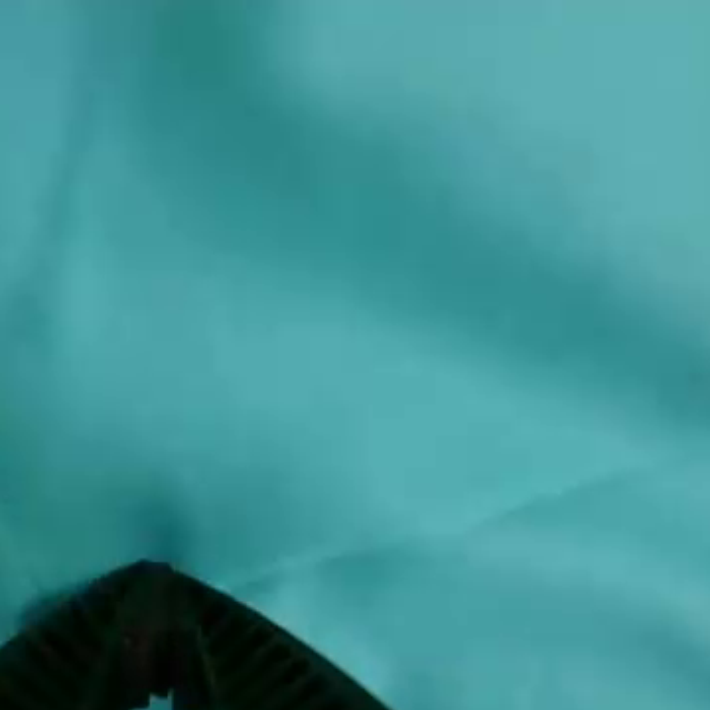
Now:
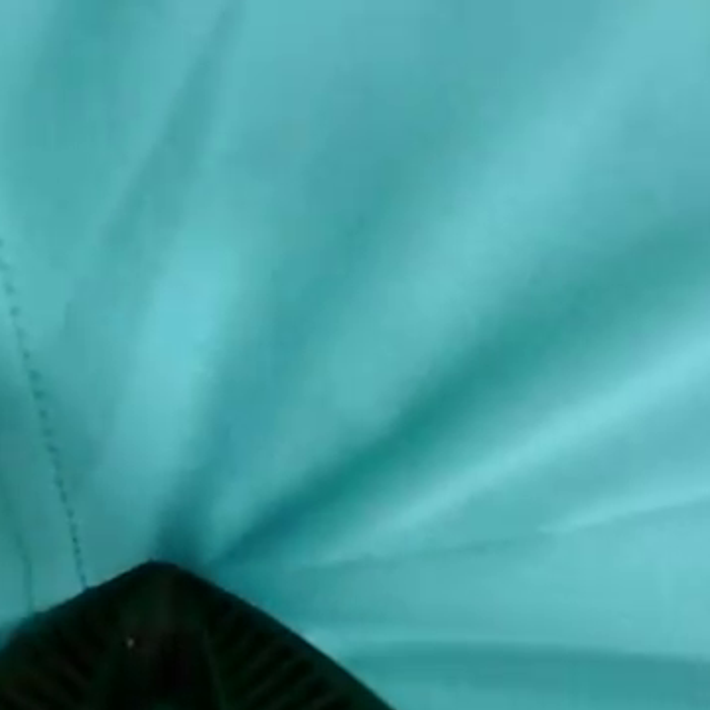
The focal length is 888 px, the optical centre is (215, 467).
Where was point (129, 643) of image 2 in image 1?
on the gripper
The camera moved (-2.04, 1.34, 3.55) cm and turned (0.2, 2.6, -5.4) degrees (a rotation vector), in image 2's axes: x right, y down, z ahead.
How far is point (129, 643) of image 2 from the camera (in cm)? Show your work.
Match in image 1: it moves with the camera, so can't triangulate
Depth by eye ~ 11.4 cm
